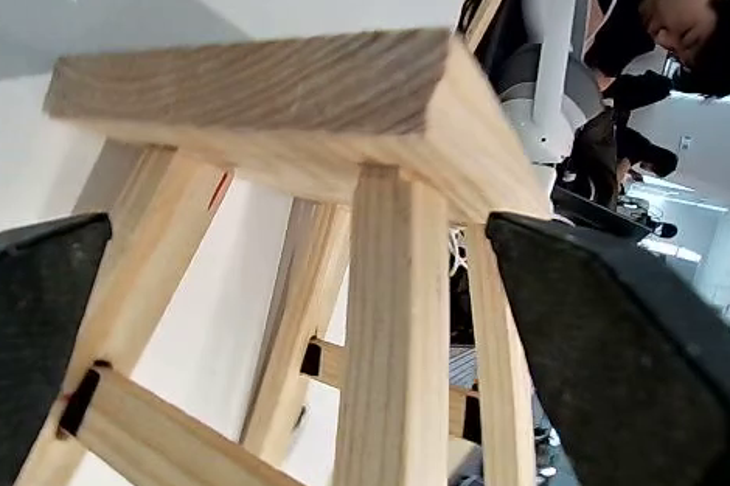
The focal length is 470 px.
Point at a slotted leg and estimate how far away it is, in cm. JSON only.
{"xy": [390, 463], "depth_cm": 9.4}
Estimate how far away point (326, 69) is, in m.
0.100
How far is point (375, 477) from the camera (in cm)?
9.5
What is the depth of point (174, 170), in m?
0.162
